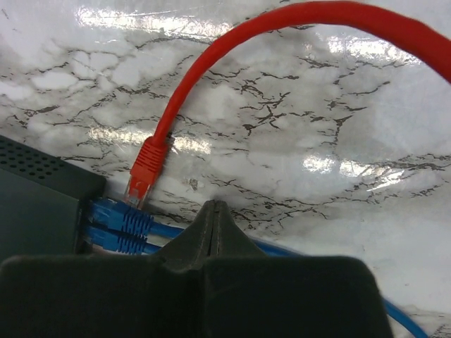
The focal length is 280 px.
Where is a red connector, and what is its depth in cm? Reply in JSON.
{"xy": [146, 169], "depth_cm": 13.8}
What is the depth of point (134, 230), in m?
0.15
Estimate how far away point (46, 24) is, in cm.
12.6
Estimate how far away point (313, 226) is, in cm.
14.9
